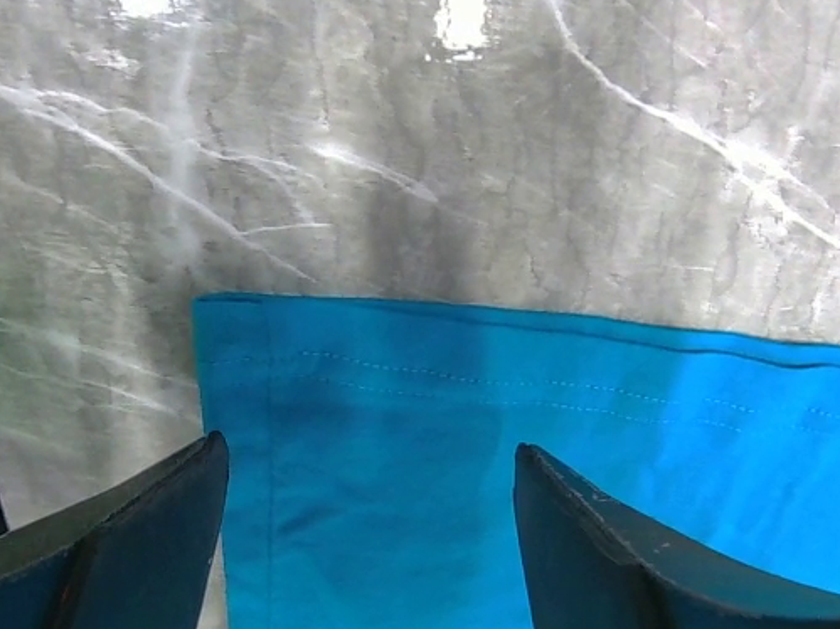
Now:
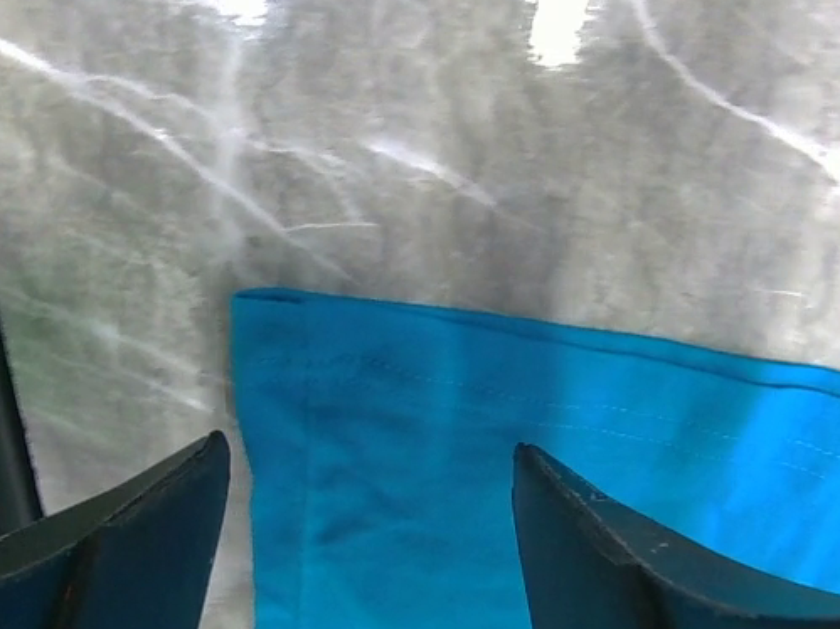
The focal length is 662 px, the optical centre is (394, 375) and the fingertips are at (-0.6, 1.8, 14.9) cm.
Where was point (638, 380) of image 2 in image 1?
[576, 356]
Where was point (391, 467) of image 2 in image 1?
[352, 454]
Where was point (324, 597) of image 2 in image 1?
[295, 585]
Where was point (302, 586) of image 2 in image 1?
[273, 575]
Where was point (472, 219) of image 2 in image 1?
[418, 215]
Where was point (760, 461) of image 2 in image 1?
[684, 420]
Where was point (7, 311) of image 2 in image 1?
out of view
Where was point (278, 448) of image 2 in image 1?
[244, 444]
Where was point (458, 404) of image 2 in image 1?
[414, 390]
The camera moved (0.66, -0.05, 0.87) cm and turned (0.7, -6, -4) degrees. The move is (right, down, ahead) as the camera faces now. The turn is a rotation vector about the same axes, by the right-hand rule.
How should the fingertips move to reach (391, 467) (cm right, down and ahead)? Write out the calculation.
Same point in image 1: (352, 454)
Lens distortion: small
With the camera's turn undone = (352, 454) rotated by (-0.7, 6, 4) degrees = (416, 461)
Shift in x = 416 - 391 = 25 px
Pixels from centre = 416 - 394 = 22 px
Depth = (focal length * move right - pixels from centre * move ahead) / shift = (662 * 0.66 - 22 * 0.87) / 25 = (436.92 - 19.14) / 25 = 417.78 / 25 = 16.7 cm
Right of the camera = (x - centre x) * depth / focal length = (391 - 394) * 16.7 / 662 = -0.1 cm
Down from the camera = (y - centre y) * depth / focal length = (467 - 375) * 16.7 / 662 = 2.3 cm
Offset = (right, down, depth) - fingertips = (-0.1, 2.3, 16.7) - (-0.6, 1.8, 14.9) = (0.5, 0.5, 1.8) cm
Would closing now pinch that exact spot? maybe
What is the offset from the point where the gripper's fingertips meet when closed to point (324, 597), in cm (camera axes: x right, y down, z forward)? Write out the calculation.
Same point in image 1: (295, 585)
Lens distortion: small
With the camera's turn undone = (295, 585) rotated by (-0.7, 6, 4) degrees = (350, 587)
Shift in x = 350 - 324 = 26 px
Pixels from centre = 350 - 394 = -44 px
Depth = (focal length * move right - pixels from centre * move ahead) / shift = (662 * 0.66 - (-44) * 0.87) / 26 = (436.92 - (-38.28)) / 26 = 475.2 / 26 = 18.3 cm
Right of the camera = (x - centre x) * depth / focal length = (324 - 394) * 18.3 / 662 = -1.9 cm
Down from the camera = (y - centre y) * depth / focal length = (597 - 375) * 18.3 / 662 = 6.1 cm
Offset = (right, down, depth) - fingertips = (-1.9, 6.1, 18.3) - (-0.6, 1.8, 14.9) = (-1.3, 4.3, 3.4) cm
Would closing now pinch that exact spot? no
